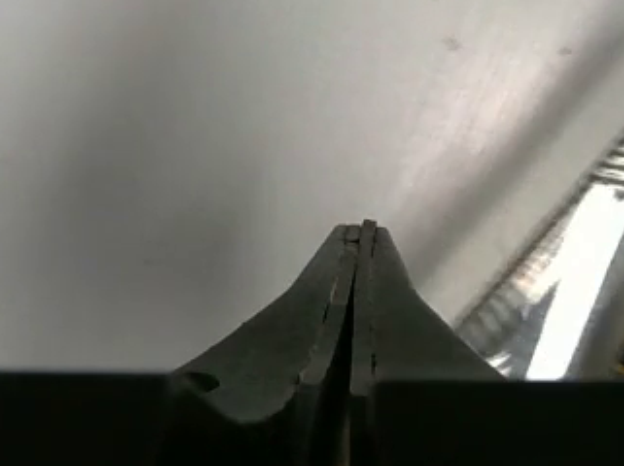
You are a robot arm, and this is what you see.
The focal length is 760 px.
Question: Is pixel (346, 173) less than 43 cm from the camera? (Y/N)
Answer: Y

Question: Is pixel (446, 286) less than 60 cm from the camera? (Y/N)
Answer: Y

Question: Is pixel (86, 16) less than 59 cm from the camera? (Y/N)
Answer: Y

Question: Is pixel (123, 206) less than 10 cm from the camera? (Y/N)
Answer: N

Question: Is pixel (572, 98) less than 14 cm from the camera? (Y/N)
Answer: N

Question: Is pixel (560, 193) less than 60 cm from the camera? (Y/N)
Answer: Y

